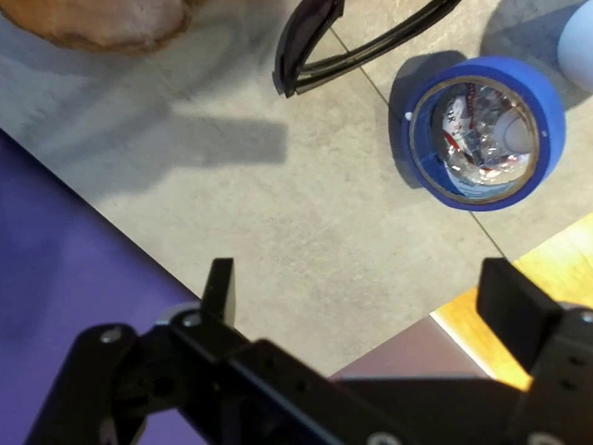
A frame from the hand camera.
(1) Find the blue masking tape. Give the pixel, then the depth in cm. Don't guess: give "null" if it isn't shown.
Solution: (548, 123), 25.0 centimeters
